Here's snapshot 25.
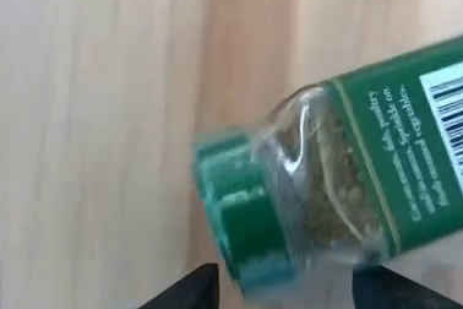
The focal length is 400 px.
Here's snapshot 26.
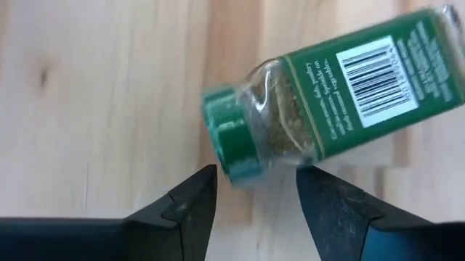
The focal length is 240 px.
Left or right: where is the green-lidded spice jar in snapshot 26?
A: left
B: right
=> B
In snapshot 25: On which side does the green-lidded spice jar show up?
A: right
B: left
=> A
